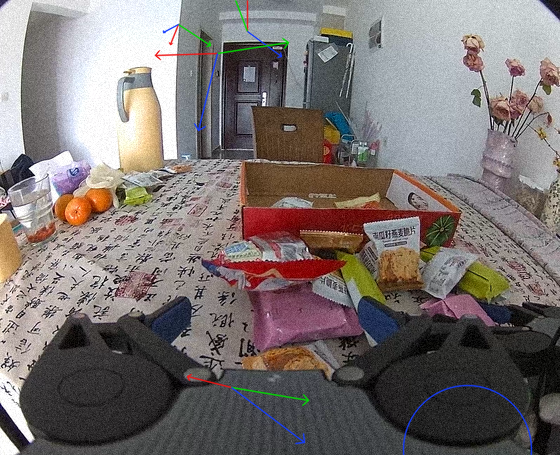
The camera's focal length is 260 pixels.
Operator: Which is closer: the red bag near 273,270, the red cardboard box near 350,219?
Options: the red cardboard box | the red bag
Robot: the red bag
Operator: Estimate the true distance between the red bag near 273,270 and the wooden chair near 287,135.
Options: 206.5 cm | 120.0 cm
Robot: 120.0 cm
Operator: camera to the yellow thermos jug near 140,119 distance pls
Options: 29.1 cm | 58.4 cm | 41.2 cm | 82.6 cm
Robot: 58.4 cm
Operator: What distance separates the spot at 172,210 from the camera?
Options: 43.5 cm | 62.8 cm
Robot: 43.5 cm
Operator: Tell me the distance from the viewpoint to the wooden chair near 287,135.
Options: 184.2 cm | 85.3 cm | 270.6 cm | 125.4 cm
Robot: 125.4 cm
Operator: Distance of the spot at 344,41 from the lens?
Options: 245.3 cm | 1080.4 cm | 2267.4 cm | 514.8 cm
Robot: 245.3 cm
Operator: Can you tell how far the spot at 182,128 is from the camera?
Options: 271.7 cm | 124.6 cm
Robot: 271.7 cm
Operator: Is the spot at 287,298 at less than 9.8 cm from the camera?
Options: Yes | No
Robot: No
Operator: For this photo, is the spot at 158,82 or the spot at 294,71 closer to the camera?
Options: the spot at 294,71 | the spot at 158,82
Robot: the spot at 158,82
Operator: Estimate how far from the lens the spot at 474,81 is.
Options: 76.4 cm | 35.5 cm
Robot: 76.4 cm
